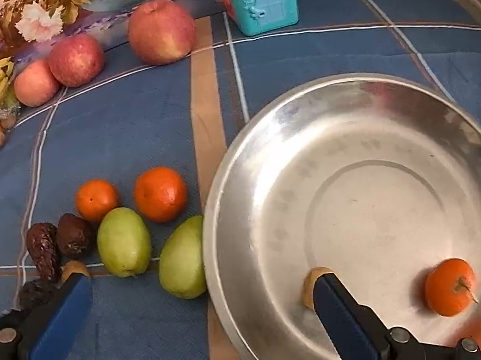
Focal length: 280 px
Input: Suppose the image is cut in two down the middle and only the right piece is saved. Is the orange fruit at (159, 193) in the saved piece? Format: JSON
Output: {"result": "no"}
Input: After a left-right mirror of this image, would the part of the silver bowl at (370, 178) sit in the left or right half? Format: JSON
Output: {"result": "left"}
